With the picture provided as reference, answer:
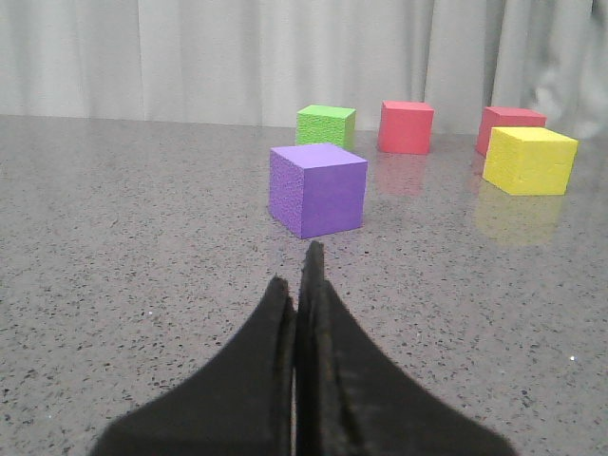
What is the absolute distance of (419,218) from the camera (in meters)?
0.420

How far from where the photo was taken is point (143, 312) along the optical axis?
271 millimetres

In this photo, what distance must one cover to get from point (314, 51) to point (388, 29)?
114 mm

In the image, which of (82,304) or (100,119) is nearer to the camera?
(82,304)

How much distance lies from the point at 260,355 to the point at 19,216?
0.382 m

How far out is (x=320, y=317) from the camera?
91 millimetres

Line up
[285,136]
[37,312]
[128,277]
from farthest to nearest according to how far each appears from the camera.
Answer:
[285,136], [128,277], [37,312]

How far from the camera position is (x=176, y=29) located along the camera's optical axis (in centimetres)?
69.7

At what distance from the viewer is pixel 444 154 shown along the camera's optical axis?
2.089 feet

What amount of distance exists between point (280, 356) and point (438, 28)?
0.703m

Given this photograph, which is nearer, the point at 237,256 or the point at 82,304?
the point at 82,304

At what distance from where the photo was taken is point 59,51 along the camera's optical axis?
0.706 metres

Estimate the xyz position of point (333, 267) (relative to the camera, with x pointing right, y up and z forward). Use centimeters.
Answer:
(2.1, -4.3, 33.0)

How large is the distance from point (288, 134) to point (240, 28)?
6.76 inches

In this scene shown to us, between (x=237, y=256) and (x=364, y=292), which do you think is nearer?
(x=364, y=292)

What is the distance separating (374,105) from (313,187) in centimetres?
43.0

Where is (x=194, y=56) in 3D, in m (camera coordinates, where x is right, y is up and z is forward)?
(-0.168, 0.229, 0.711)

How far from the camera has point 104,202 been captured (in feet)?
1.375

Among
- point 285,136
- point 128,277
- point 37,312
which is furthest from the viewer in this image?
point 285,136

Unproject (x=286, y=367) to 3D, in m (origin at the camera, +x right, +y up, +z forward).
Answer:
(-0.003, -0.030, 0.086)

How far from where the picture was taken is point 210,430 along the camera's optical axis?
0.054m

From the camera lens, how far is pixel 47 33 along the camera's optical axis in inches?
27.47

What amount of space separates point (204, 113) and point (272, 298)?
0.674 metres
